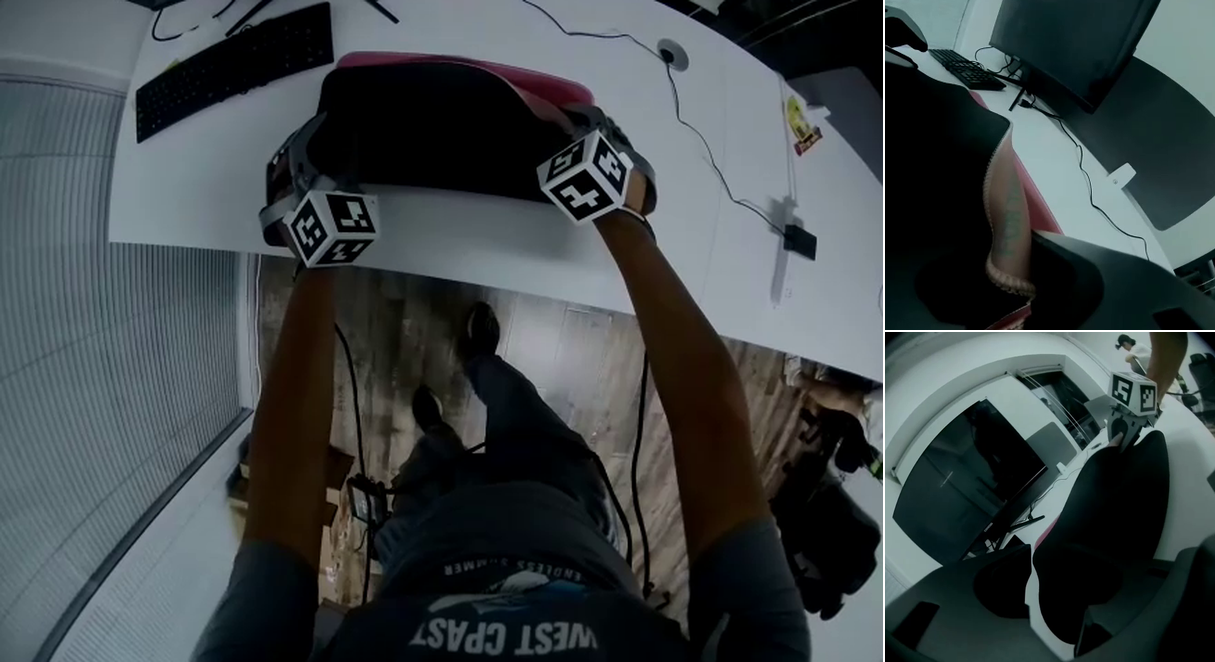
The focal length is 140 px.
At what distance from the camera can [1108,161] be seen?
36.2 centimetres

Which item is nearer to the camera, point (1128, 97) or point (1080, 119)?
point (1128, 97)

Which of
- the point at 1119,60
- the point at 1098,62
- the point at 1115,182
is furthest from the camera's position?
the point at 1115,182

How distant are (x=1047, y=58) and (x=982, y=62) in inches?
18.22

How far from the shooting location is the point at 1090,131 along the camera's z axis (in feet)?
1.254

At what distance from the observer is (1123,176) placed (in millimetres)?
327

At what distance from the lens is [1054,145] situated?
312 millimetres

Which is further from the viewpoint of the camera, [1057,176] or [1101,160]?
[1101,160]

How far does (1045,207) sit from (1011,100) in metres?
0.321

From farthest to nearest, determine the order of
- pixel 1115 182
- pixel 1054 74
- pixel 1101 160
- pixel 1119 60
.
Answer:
pixel 1101 160 > pixel 1115 182 > pixel 1054 74 > pixel 1119 60

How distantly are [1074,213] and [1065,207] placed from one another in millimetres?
17

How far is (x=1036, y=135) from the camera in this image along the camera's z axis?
11.82 inches

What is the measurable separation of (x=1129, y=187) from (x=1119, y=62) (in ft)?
0.854

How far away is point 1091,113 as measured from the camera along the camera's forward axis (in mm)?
254

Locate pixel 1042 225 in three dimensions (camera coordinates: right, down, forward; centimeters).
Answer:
(-0.6, 7.0, 15.5)

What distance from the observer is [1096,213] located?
23.3 centimetres

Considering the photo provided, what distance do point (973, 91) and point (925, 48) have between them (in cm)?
15.9

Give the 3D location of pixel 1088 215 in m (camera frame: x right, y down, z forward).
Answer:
(0.062, 0.078, 0.218)

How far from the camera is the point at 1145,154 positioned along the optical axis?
0.295 m

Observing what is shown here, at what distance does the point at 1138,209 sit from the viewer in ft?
1.036

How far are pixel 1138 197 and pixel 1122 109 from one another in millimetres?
203

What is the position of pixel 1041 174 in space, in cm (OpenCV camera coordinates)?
(-1.3, 1.5, 22.1)

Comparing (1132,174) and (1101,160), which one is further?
(1101,160)
